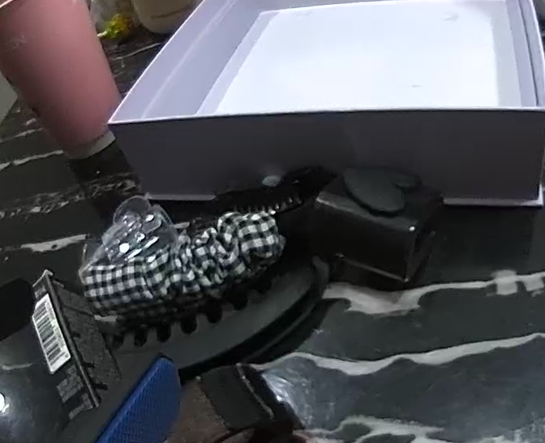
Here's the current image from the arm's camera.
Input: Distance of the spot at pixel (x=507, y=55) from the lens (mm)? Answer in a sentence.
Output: The spot at pixel (x=507, y=55) is at a depth of 291 mm.
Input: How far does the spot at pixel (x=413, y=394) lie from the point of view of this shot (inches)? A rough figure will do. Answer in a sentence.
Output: From the lens, the spot at pixel (x=413, y=394) is about 7 in away.
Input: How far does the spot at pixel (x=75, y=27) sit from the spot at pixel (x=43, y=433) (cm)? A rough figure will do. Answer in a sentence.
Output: The estimated distance from the spot at pixel (x=75, y=27) to the spot at pixel (x=43, y=433) is 24 cm.
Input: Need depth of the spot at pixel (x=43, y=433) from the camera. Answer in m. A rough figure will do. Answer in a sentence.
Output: The camera is separated from the spot at pixel (x=43, y=433) by 0.22 m.
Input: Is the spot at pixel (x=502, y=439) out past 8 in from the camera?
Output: no
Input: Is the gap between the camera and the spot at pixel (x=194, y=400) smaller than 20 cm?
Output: yes
